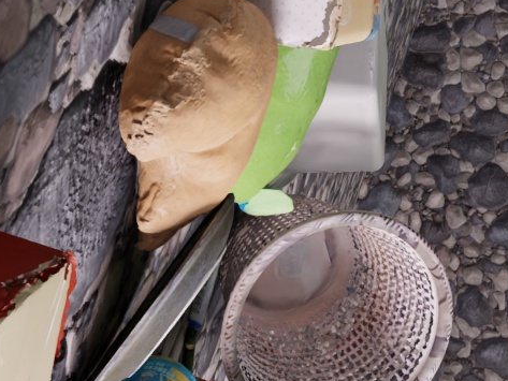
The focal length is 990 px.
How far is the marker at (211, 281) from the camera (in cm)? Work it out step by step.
Opposite edges: (231, 202), (194, 329)
Physical size across the line of sight ≈ 13.3 cm
Size in pixels = √((231 - 194)² + (329 - 202)²) = 132 px
Depth = focal length · physical size / size in pixels = 990 · 13.3 / 132 = 99.8 cm
